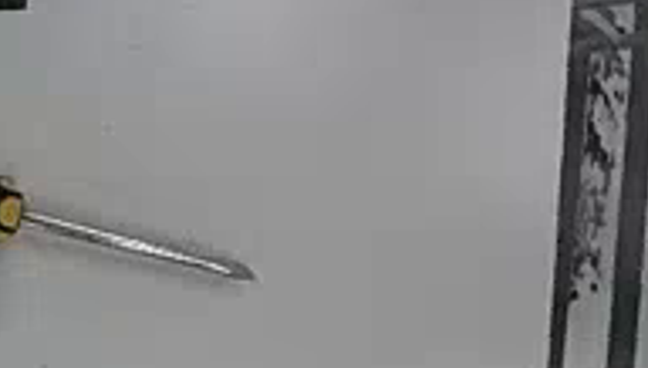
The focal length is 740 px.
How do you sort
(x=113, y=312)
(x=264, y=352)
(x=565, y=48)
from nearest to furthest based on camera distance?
(x=113, y=312), (x=264, y=352), (x=565, y=48)

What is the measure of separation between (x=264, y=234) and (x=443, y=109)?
0.491ft

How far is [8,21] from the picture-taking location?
0.22 m

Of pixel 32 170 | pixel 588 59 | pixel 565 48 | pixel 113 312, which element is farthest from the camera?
pixel 588 59

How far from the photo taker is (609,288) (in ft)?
9.00

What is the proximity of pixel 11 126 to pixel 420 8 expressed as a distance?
23.4cm

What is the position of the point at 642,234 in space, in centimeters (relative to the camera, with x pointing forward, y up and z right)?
(302.3, -20.7, 128.6)

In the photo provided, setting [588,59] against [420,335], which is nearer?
[420,335]

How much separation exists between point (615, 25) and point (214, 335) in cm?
279.5

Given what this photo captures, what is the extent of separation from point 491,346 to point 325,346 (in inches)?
6.11

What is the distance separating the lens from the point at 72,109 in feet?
0.76

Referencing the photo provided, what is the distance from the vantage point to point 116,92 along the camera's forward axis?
245 mm

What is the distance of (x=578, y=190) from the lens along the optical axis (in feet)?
8.23

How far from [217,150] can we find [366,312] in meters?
0.12

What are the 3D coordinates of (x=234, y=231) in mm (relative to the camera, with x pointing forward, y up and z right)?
(287, -19, -36)

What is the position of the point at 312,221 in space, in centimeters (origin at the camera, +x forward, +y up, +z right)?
(32.3, -1.6, -0.6)

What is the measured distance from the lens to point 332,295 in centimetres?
33.2

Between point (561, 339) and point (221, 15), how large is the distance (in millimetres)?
2366

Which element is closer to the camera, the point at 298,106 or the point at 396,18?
the point at 298,106

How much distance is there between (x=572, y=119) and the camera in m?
2.46

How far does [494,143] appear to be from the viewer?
0.45m

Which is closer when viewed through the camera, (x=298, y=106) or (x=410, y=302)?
(x=298, y=106)

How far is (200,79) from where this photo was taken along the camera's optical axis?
27.4 centimetres
